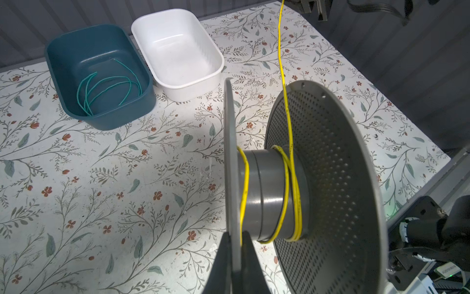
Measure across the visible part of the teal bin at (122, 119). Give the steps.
True span ≈ 24.8 cm
Opposite edges: (84, 27), (119, 127)
Span in pixels = sqrt((119 - 84)^2 + (127 - 27)^2) = 106 px
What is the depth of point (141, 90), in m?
0.39
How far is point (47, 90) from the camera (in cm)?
38.5
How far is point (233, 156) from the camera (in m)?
0.08
